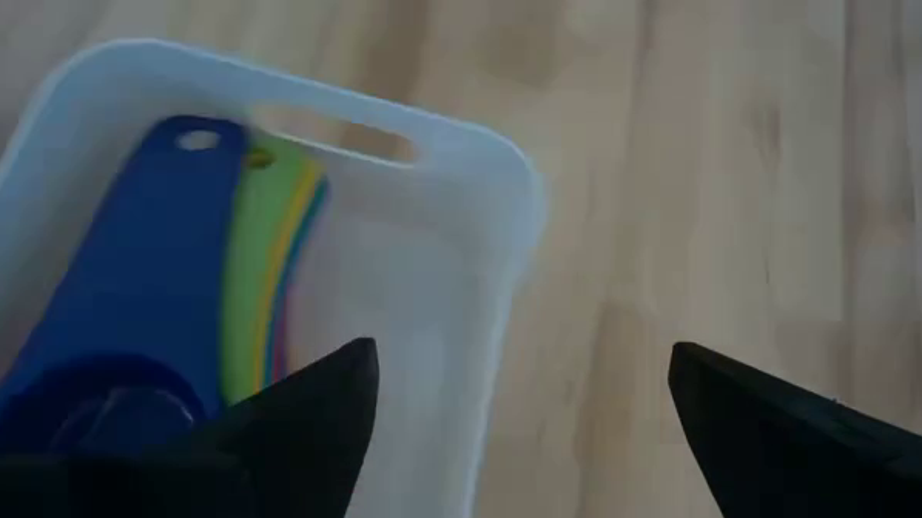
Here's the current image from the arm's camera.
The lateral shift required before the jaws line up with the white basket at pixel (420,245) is 0.041 metres left.
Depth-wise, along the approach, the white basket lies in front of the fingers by 0.111 metres.
